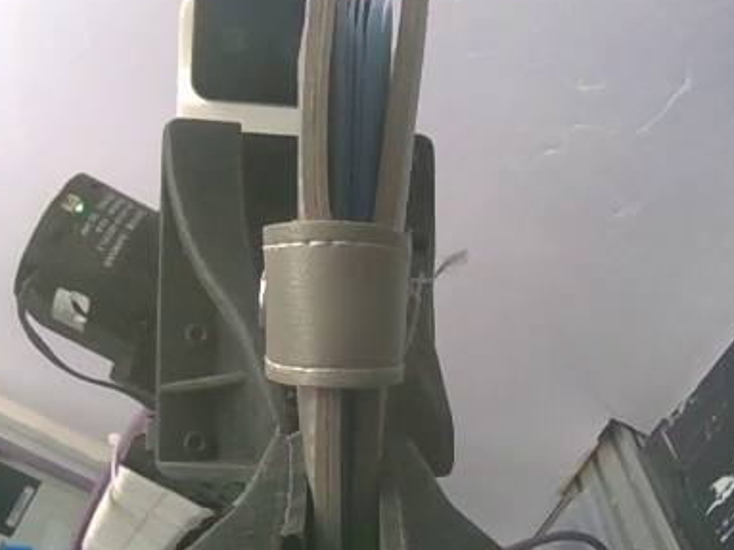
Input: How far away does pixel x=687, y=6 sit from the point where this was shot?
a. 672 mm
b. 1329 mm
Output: a
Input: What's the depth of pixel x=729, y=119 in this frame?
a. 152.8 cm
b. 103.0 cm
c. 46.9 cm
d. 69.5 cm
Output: d
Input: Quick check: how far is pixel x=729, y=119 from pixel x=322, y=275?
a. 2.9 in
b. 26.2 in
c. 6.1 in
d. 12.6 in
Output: b
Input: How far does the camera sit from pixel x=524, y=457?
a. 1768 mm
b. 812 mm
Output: b
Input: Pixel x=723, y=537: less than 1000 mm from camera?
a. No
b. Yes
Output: b
